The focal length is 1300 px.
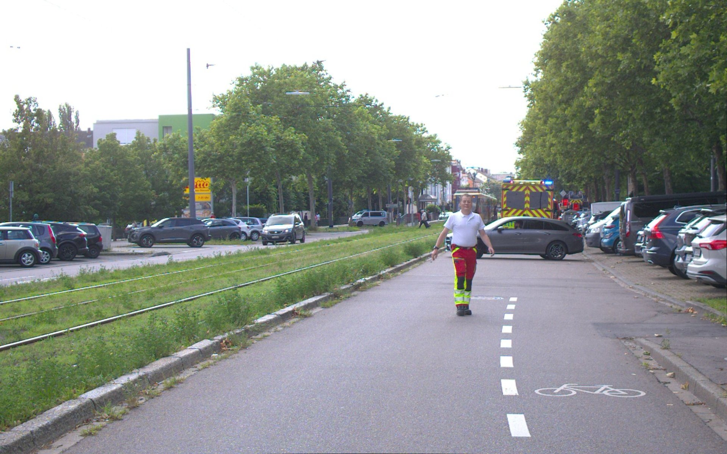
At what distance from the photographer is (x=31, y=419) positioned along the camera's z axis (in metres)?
8.47

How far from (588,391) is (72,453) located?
463cm

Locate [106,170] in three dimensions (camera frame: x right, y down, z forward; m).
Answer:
(-13.94, -2.81, 71.06)

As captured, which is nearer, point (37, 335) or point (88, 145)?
point (37, 335)

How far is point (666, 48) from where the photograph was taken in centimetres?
3432

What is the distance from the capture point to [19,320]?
17.9 m

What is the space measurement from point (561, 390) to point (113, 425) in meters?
3.85

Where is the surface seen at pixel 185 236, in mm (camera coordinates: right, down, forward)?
(-9115, 710, 67314)

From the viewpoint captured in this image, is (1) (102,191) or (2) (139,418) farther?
(1) (102,191)

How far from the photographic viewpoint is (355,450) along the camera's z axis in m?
7.98

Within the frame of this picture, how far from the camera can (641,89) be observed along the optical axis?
4210 cm

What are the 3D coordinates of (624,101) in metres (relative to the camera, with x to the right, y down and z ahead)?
(9.09, -4.13, 44.73)

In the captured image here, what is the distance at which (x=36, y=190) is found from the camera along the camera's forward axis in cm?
6711

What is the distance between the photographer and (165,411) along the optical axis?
9584 mm

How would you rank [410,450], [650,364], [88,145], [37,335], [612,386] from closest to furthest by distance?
1. [410,450]
2. [612,386]
3. [650,364]
4. [37,335]
5. [88,145]

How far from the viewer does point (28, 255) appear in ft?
147

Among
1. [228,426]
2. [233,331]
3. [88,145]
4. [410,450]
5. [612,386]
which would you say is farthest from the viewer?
[88,145]

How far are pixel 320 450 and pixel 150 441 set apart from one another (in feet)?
3.72

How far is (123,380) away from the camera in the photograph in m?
10.2

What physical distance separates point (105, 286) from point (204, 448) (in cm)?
1845

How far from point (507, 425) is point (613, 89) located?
34.1 metres

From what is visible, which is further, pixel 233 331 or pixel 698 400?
pixel 233 331

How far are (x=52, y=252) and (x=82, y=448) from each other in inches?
1498
